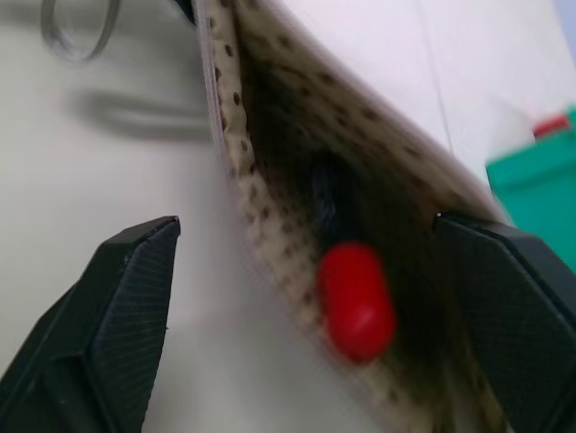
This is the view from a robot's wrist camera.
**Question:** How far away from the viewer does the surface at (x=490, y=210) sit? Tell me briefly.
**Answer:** The camera is separated from the surface at (x=490, y=210) by 9.4cm.

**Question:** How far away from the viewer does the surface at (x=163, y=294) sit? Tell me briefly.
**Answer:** The camera is separated from the surface at (x=163, y=294) by 8.8cm.

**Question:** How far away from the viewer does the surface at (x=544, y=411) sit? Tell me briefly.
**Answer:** The camera is separated from the surface at (x=544, y=411) by 6.6cm.

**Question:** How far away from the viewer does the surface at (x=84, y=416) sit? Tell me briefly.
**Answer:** The camera is separated from the surface at (x=84, y=416) by 6.0cm.

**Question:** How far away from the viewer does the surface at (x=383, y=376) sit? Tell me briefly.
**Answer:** The camera is separated from the surface at (x=383, y=376) by 9.8cm.

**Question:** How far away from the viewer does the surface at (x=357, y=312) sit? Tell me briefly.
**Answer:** The camera is separated from the surface at (x=357, y=312) by 9.6cm.

